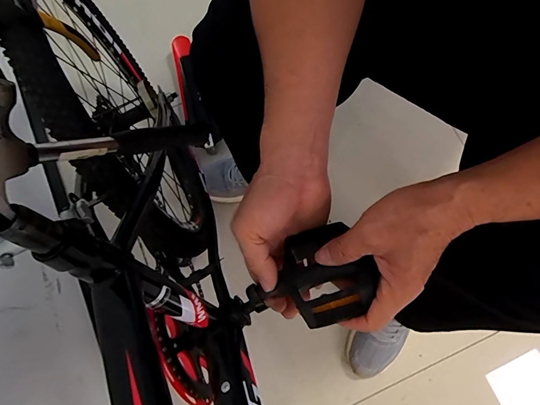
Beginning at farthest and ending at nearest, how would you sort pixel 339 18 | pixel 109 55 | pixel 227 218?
pixel 227 218
pixel 109 55
pixel 339 18

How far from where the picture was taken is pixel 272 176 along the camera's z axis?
1.011ft

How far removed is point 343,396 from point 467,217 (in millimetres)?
617

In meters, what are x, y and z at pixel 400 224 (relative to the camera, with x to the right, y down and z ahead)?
(0.103, 0.017, 0.276)

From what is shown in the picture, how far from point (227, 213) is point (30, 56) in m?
0.556

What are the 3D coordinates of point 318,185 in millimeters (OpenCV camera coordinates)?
(45, -16, 323)

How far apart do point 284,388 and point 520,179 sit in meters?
0.664

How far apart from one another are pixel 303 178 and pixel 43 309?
0.575 meters

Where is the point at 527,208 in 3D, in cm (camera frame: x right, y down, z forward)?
(19.0, 0.5, 25.8)

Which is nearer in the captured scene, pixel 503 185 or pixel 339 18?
pixel 503 185

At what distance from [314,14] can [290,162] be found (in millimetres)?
118

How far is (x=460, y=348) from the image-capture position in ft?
2.433

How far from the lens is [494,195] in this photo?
0.262 m

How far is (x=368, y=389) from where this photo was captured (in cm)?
74.5

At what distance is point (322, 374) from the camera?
76.6 cm

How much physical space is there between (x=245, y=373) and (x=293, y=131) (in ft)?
0.906

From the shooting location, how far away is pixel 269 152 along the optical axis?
1.030 ft

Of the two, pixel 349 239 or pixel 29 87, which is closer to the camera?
pixel 349 239

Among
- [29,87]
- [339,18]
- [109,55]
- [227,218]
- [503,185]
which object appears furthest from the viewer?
[227,218]

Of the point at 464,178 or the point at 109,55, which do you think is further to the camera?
the point at 109,55

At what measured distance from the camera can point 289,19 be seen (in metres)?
0.277

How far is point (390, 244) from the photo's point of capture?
0.279 metres

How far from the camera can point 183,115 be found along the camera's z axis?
0.824 meters
